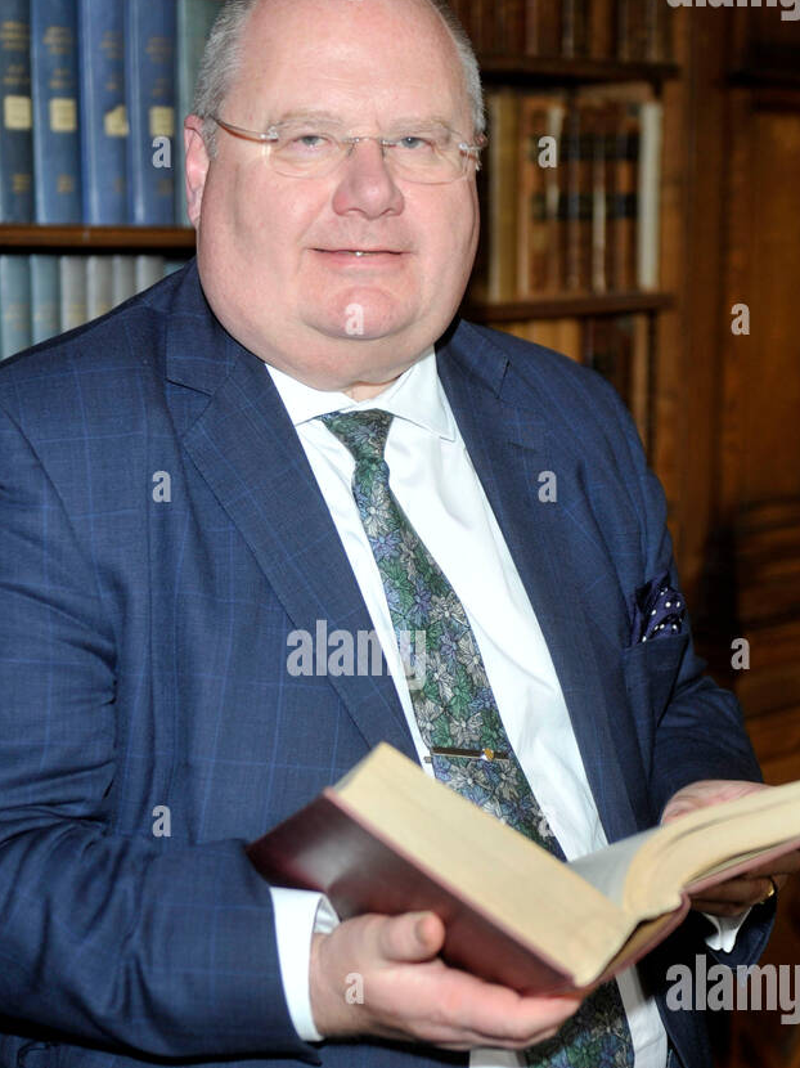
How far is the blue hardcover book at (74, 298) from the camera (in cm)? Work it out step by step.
Opposite edges: (71, 255), (73, 328)
Real span ≈ 9.3 cm
Apparent span = √((73 - 71)² + (328 - 255)²) = 73 px
Focal length ≈ 1740 px
Depth = focal length × real span / apparent span = 1740 × 9.3 / 73 = 221.7 cm
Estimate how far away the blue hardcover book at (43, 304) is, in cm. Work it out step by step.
Opposite edges: (42, 254), (46, 340)
Real span ≈ 10.7 cm
Apparent span = √((46 - 42)² + (340 - 254)²) = 86 px
Depth = focal length × real span / apparent span = 1740 × 10.7 / 86 = 216.5 cm
